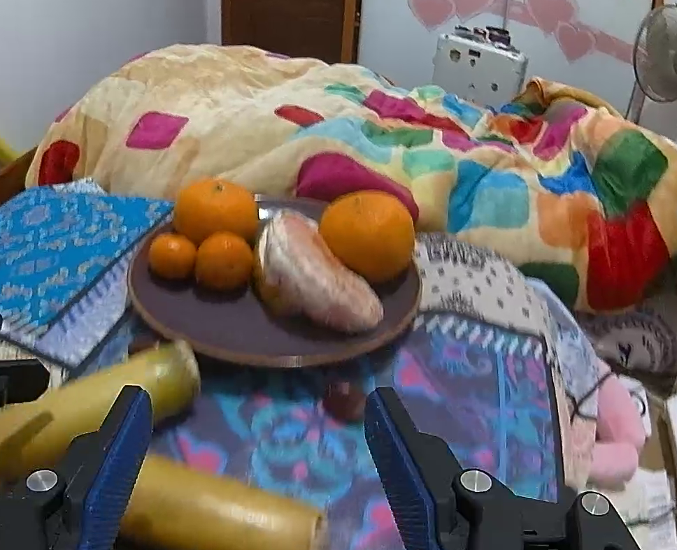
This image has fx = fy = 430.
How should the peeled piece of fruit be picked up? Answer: Gently, without squeezing it
Out of the peeled pomelo segment at pixel (314,283) and point (383,119), which is closer in? Reply in plain English. Answer: Looking at the peeled pomelo segment at pixel (314,283) and point (383,119), the camera sits closer to the peeled pomelo segment at pixel (314,283).
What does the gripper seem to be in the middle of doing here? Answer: Possibly sorting or picking up items
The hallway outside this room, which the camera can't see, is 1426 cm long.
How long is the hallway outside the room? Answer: 1426 cm
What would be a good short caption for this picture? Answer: Fruit plate beside a colorful quilt
